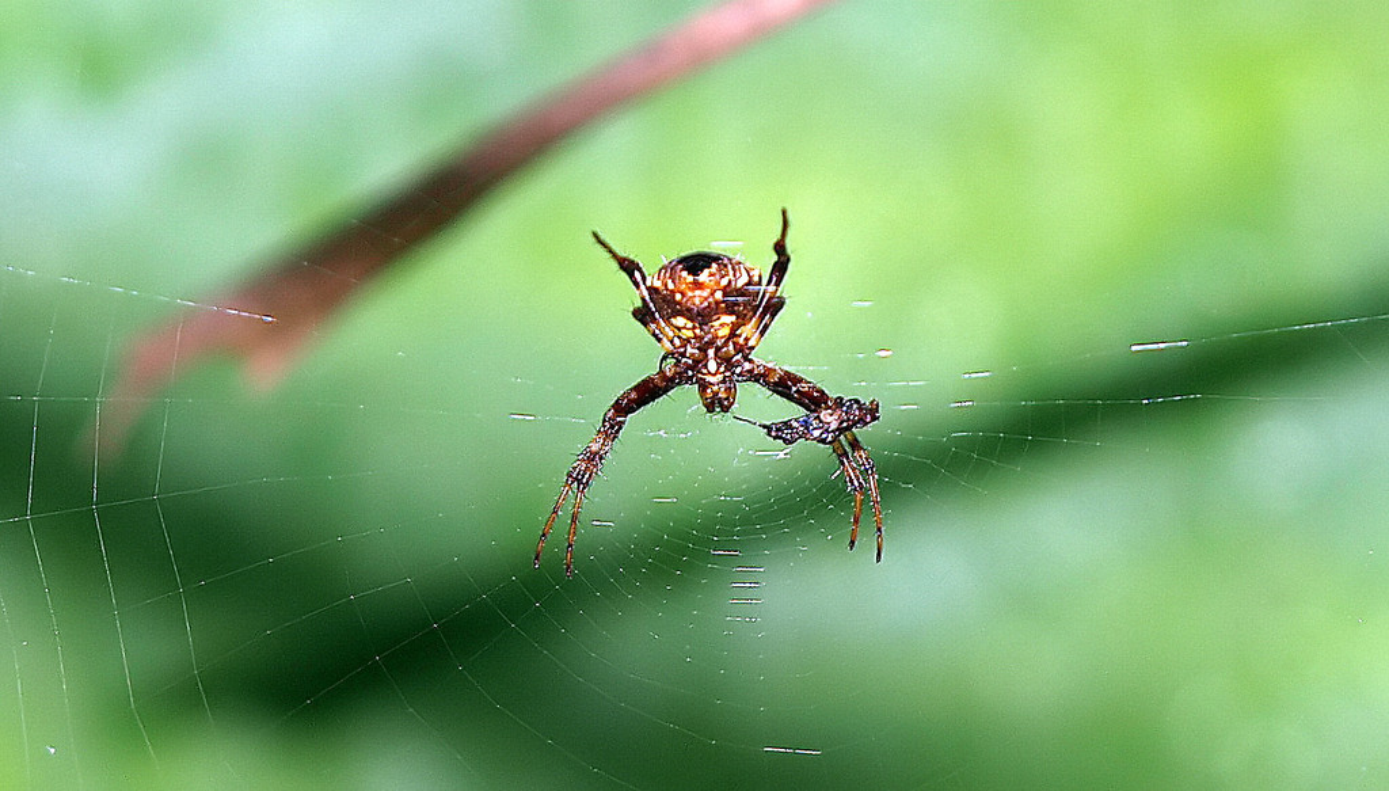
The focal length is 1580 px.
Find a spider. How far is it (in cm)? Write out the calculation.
Location: (715, 364)
Endpoints: (593, 239), (871, 459)
Span in the image = √((871 - 593)² + (459 - 239)²) = 355 px
True span ≈ 2.2 cm
Distance from the camera = focal length · true span / span in the image = 1580 · 2.2 / 355 = 9.8 cm
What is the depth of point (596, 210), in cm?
10.8
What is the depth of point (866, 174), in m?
0.105
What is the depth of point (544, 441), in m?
0.107
